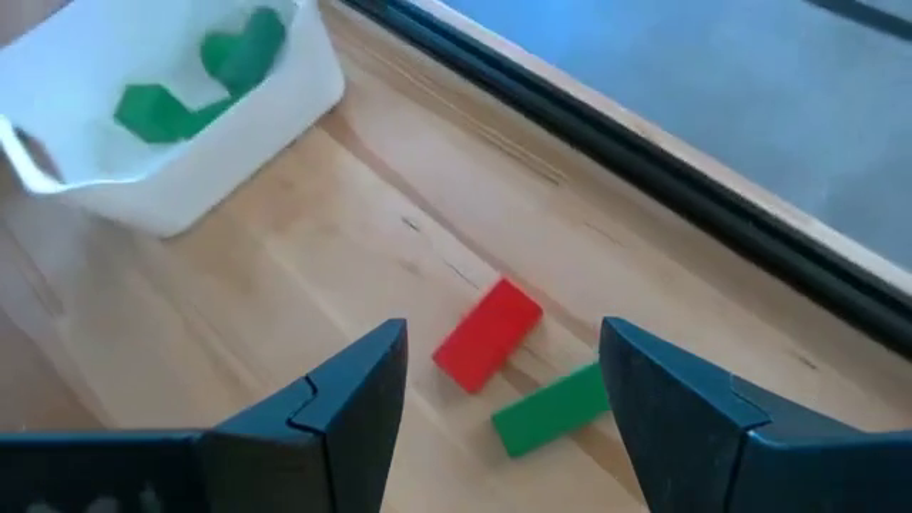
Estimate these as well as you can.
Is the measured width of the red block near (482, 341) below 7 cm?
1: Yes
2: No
1
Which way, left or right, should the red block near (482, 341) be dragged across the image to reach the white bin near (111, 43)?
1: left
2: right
1
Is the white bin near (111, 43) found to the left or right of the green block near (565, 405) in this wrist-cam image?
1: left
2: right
1
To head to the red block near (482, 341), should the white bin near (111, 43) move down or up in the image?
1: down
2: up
1
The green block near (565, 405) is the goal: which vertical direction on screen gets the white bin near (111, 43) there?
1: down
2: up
1
